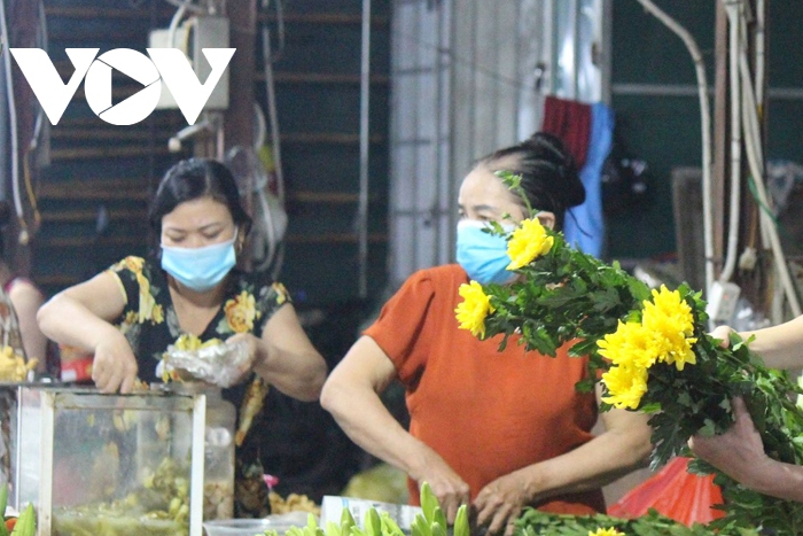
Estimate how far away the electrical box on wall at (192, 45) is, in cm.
719.1
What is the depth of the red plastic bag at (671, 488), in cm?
697.7
